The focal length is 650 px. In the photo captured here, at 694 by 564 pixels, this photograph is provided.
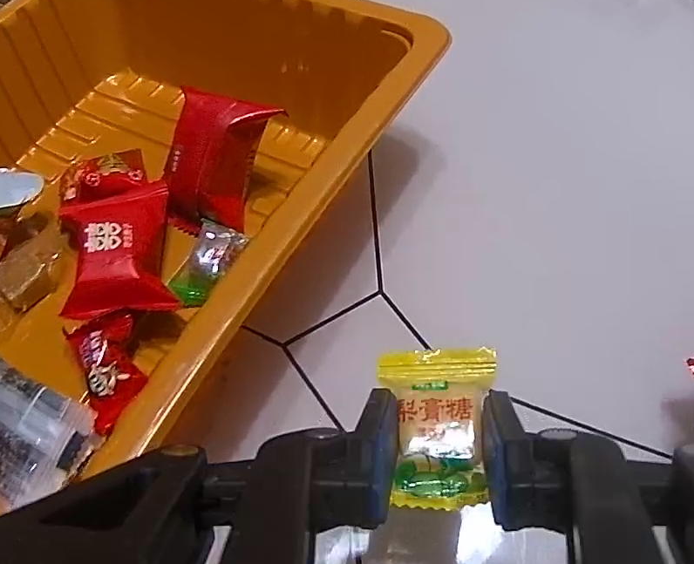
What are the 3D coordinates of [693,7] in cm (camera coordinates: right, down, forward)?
(25.1, -20.3, 39.9)

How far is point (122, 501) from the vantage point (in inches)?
3.51

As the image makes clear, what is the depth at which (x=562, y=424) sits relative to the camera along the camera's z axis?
8.82 inches

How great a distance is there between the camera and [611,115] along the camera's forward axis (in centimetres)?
32.4

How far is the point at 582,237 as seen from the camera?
0.274m

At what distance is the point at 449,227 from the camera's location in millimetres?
278

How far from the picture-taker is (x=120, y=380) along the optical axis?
0.219 metres

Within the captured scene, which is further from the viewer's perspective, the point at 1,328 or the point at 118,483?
the point at 1,328

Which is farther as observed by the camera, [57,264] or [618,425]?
[57,264]

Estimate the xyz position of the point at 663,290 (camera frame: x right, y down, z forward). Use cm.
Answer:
(13.5, 0.5, 25.6)

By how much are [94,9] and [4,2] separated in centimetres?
74.8

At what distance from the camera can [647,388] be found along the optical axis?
0.756 ft

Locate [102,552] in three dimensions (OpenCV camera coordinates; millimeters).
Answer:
(-29, 31, 68)

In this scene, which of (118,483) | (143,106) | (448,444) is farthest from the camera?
(143,106)

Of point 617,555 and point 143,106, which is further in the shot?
point 143,106

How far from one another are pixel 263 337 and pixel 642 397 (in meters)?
0.147

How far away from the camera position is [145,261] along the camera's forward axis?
0.243m

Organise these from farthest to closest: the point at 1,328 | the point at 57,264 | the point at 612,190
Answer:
1. the point at 612,190
2. the point at 57,264
3. the point at 1,328

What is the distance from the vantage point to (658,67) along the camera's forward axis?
13.87 inches

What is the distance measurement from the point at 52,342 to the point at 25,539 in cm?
19.1

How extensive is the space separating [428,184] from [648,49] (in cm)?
19.7

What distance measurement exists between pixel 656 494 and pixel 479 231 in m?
0.197

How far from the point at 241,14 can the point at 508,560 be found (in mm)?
258
